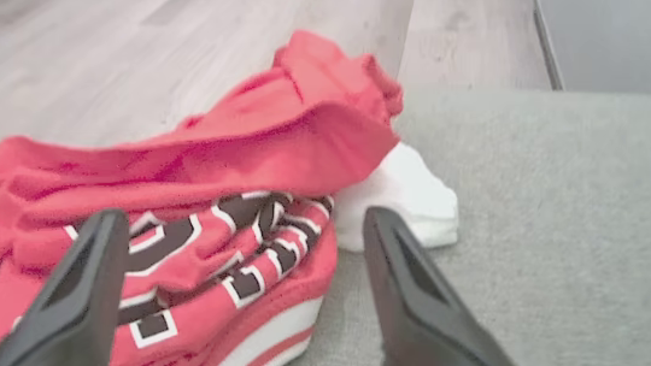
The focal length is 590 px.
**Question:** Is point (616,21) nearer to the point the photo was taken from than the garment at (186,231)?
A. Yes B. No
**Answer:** B.

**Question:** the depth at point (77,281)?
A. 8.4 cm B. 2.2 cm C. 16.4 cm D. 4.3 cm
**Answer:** A.

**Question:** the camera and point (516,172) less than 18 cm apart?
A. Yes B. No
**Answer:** B.

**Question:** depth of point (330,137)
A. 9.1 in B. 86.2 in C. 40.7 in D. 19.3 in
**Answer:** A.

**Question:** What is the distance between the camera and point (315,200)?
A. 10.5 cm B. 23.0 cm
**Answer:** B.

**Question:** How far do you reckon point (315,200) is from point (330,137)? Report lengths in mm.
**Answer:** 25 mm.

